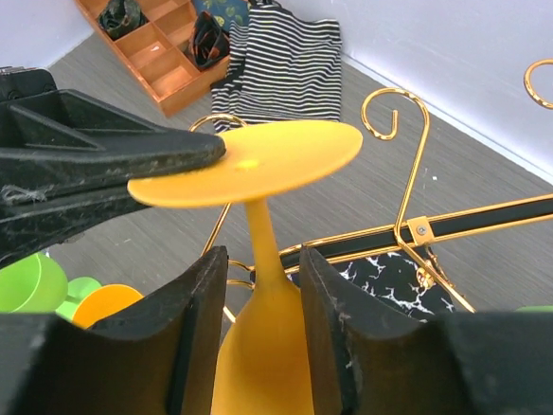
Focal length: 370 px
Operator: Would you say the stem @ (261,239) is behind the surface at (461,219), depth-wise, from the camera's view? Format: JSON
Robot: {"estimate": false}
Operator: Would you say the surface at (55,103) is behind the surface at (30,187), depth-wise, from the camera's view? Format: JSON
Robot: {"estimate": true}
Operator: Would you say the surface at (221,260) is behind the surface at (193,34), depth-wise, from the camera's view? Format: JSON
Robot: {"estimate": false}
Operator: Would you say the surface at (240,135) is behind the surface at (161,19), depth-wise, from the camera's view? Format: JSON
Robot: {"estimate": false}
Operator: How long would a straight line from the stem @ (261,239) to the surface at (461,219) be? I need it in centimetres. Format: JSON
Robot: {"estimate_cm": 20.9}
